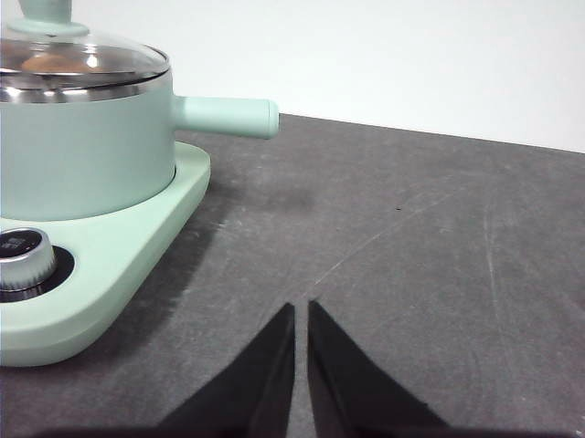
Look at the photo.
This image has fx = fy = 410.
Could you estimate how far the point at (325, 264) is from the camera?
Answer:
I'd estimate 36.0 cm.
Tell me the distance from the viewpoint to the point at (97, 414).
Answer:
I'd estimate 22.4 cm.
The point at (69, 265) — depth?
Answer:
Somewhere near 23.9 cm.
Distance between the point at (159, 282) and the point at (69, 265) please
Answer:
Somewhere around 8.6 cm.
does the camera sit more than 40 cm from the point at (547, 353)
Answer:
No.
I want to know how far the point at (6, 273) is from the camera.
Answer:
It's 21.2 cm away.
